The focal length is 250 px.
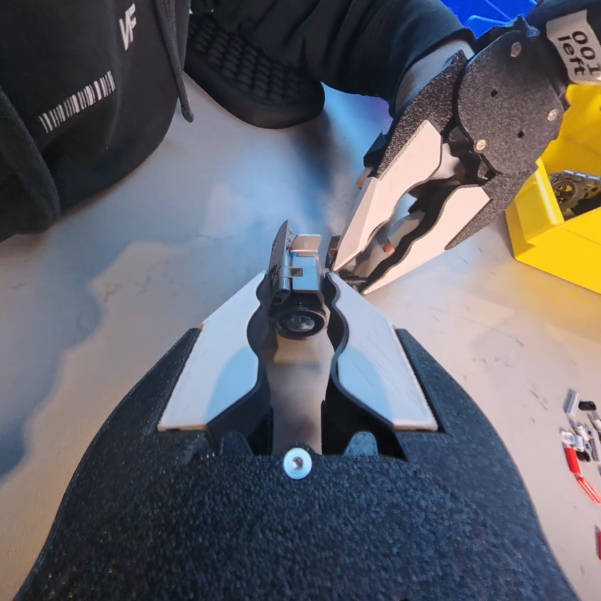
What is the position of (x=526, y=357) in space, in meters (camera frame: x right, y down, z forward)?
(0.193, 0.048, 0.215)

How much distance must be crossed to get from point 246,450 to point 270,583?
0.022 metres

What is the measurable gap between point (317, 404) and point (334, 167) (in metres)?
0.227

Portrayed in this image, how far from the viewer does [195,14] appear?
0.895ft

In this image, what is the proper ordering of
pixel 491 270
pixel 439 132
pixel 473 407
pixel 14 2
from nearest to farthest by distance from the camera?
pixel 473 407 → pixel 14 2 → pixel 439 132 → pixel 491 270

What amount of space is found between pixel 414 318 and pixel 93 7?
25.1 centimetres

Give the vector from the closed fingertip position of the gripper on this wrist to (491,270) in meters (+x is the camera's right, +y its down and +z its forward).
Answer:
(0.191, -0.016, 0.099)

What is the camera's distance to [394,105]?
0.666 ft

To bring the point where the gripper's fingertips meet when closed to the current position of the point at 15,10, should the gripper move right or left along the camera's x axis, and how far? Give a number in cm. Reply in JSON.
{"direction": "left", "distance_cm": 10.2}

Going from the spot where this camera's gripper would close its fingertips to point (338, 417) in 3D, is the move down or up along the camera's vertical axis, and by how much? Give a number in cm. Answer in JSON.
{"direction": "down", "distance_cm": 4.9}

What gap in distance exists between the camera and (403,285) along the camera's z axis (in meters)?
0.214

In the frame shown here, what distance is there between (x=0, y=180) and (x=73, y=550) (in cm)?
15.3

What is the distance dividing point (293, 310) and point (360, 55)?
237 millimetres

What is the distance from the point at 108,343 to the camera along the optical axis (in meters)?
0.140

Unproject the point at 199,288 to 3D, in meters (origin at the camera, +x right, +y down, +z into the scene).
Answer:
(-0.067, -0.008, 0.167)

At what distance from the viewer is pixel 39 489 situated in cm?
10.9

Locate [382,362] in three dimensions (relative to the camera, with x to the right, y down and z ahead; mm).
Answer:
(26, 20, 79)

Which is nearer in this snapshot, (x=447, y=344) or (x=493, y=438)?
(x=493, y=438)

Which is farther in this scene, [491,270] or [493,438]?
[491,270]

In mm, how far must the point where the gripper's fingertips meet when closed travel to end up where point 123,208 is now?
137

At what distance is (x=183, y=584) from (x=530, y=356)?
0.915 feet

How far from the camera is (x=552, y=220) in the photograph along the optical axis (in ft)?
0.726

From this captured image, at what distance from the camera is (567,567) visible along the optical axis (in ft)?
0.495

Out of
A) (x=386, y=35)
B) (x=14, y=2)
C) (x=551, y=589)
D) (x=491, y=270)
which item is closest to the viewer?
(x=551, y=589)

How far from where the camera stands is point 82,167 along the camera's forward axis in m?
0.155

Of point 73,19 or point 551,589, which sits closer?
point 551,589

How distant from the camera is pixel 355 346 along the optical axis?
8.6cm
